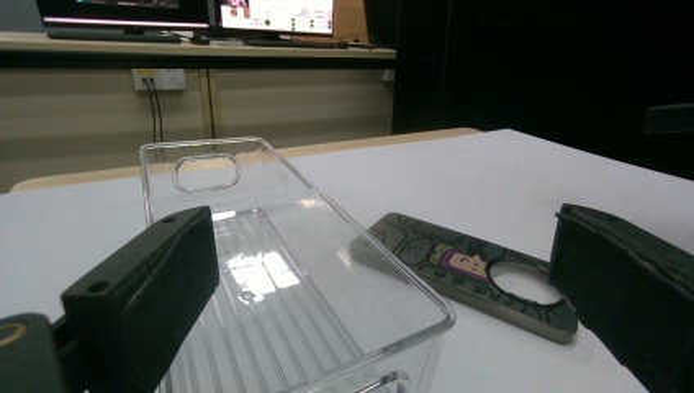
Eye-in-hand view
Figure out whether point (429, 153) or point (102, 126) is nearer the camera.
point (429, 153)

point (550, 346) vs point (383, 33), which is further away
point (383, 33)

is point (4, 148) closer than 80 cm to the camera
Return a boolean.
false

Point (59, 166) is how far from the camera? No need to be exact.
124 cm

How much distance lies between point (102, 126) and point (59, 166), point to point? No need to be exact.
20 cm

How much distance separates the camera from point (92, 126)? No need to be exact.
126 cm

